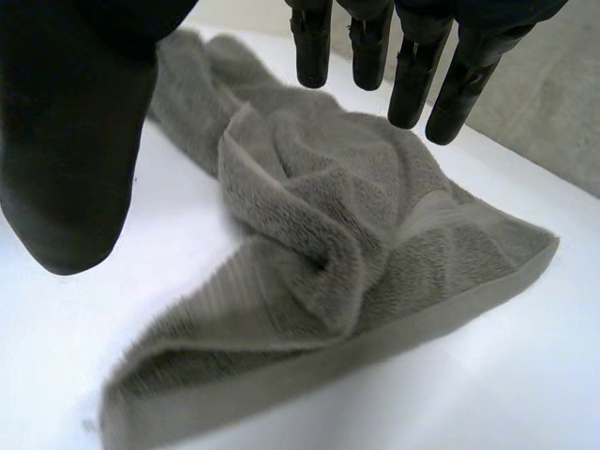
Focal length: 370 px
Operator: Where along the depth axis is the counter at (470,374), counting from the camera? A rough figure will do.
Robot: about 0.23 m
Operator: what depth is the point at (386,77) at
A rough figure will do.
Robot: about 0.82 m
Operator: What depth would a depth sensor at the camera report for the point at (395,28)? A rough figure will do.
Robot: about 0.78 m
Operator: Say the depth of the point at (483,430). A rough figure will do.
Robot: about 0.20 m
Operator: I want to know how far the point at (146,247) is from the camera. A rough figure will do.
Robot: about 0.23 m
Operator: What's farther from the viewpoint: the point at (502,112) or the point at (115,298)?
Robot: the point at (502,112)
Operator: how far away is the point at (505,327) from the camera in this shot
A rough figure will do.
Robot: about 0.26 m
